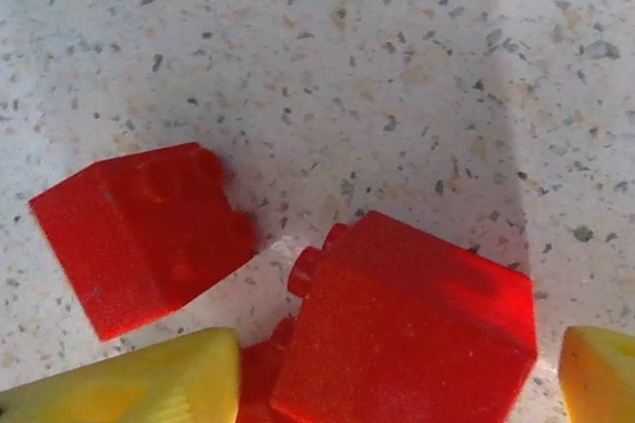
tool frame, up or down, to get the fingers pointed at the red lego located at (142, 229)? up
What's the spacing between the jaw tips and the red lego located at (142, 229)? 0.054 m
